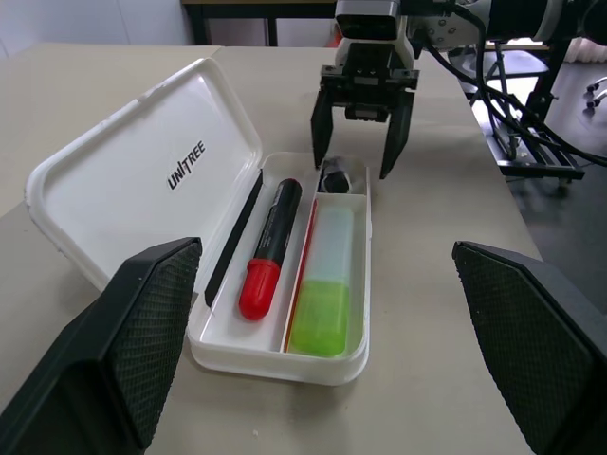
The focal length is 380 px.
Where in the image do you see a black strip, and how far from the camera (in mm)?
(233, 237), 228 mm

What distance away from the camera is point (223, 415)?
0.500 feet

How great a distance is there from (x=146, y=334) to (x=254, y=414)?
0.102m

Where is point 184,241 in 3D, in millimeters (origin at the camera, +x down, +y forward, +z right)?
(3, 97, -31)

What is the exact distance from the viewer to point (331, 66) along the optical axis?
298 millimetres

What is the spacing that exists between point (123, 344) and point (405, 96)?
0.879ft

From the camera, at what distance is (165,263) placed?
7.9cm

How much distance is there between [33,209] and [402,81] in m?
0.244

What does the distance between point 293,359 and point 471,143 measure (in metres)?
0.275

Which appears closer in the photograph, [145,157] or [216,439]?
[216,439]

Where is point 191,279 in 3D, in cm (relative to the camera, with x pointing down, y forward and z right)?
(1.3, 9.6, -2.9)

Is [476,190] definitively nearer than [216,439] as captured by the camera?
No

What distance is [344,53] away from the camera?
0.954 feet

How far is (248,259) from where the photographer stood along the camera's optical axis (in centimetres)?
22.3

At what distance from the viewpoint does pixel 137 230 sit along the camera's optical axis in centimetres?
16.6

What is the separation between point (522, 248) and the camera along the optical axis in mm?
224

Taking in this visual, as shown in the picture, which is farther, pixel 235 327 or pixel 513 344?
pixel 235 327

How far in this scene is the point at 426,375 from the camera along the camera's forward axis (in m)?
0.161
